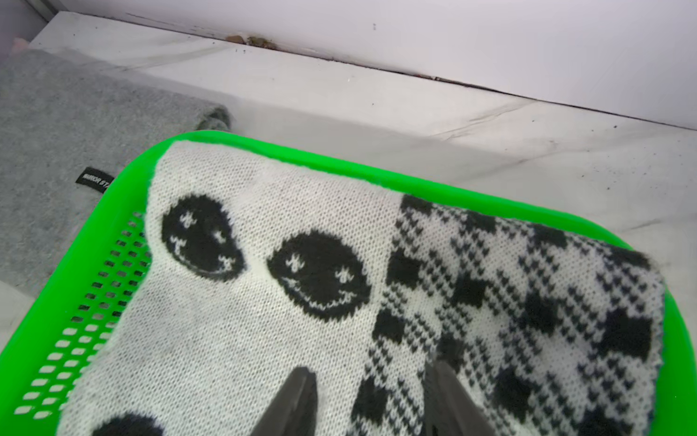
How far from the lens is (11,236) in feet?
1.058

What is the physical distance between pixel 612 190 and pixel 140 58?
0.583 meters

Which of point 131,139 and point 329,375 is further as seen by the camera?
point 131,139

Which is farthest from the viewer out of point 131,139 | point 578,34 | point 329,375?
point 131,139

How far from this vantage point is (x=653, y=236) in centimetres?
26.8

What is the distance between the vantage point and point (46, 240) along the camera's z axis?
31.5 centimetres

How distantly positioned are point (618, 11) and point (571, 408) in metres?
0.295

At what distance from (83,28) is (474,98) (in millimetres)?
559

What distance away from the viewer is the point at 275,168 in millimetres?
207

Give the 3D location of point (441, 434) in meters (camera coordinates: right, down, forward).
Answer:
(0.024, 0.052, 0.082)

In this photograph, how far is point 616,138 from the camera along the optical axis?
1.007 feet

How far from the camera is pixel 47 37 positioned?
1.565 feet

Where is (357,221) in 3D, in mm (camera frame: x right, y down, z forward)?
(6, 1, 187)

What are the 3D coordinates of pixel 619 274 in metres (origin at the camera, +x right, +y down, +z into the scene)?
(0.133, 0.026, 0.147)

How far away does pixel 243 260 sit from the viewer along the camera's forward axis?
8.16 inches

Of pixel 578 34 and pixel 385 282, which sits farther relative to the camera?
pixel 578 34

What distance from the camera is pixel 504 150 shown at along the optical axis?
318mm

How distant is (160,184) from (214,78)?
0.238 m

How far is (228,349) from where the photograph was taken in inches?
8.00

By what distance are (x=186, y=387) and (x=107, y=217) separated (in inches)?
5.47

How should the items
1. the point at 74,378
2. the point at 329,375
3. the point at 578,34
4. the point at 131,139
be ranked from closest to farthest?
the point at 329,375 < the point at 74,378 < the point at 578,34 < the point at 131,139

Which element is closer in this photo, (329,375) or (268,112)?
(329,375)

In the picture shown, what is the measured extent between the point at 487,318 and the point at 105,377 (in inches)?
8.71
